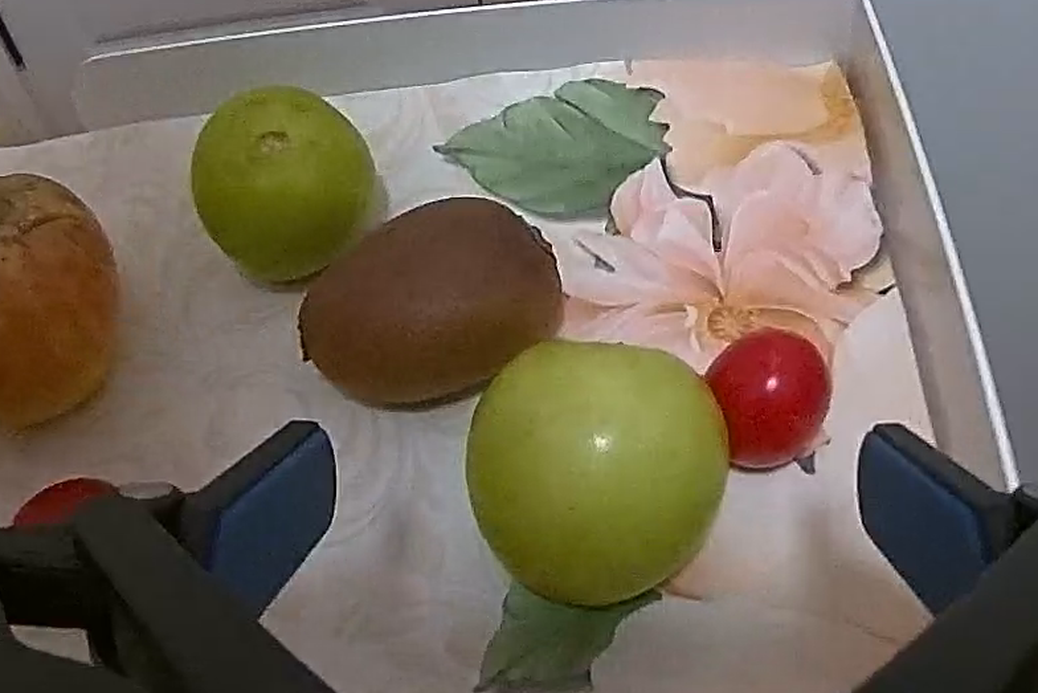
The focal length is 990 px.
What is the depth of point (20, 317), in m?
0.22
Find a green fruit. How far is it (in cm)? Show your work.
Pixel: (593, 451)
Endpoints: (467, 465), (724, 483)
Apparent size = sqrt((724 - 467)^2 + (483 - 465)^2) = 258 px
Physical size: about 5.1 cm
Depth = focal length * physical size / apparent size = 990 * 5.1 / 258 = 19.6 cm
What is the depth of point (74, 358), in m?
0.23
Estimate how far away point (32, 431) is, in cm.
24.8
